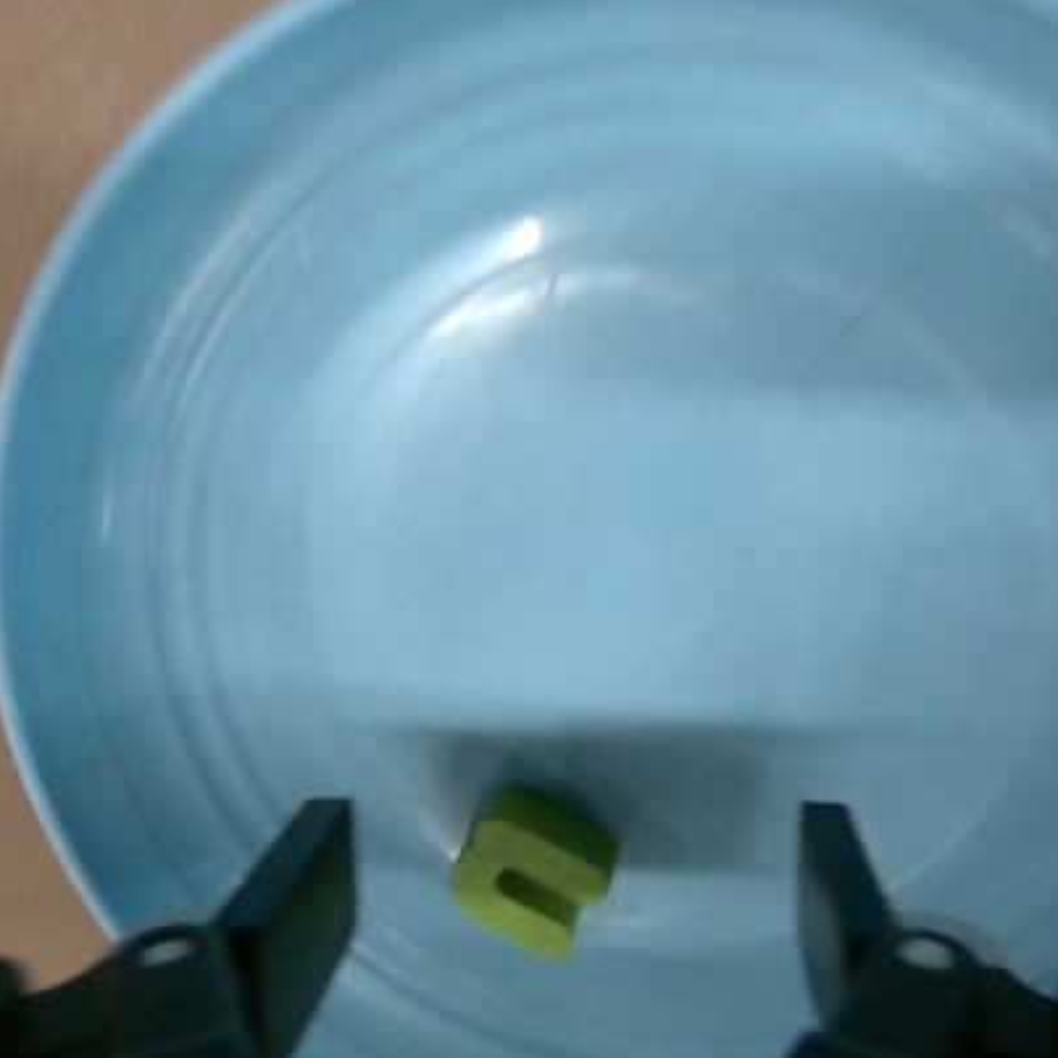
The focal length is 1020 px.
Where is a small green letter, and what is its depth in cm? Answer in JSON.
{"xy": [532, 872], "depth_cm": 16.7}
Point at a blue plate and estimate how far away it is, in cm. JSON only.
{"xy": [709, 248], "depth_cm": 14.4}
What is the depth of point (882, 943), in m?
0.115
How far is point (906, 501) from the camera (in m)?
0.152
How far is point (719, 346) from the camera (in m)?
0.149
